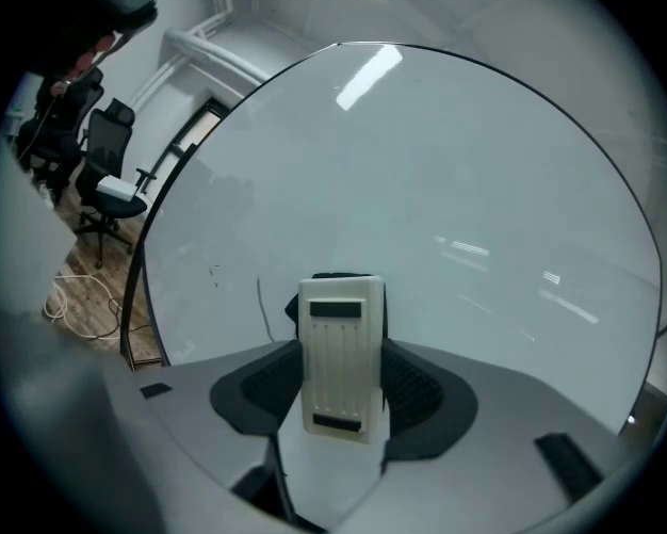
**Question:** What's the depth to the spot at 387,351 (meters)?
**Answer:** 0.083 meters.

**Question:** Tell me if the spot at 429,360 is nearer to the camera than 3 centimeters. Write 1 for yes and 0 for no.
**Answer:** 0

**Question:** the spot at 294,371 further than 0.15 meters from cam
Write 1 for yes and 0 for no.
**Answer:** 0

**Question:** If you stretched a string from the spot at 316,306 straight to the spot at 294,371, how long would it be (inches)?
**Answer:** 1.7 inches.

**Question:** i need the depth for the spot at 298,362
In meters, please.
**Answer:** 0.094 meters.

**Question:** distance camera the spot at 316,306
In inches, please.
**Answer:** 3.8 inches.

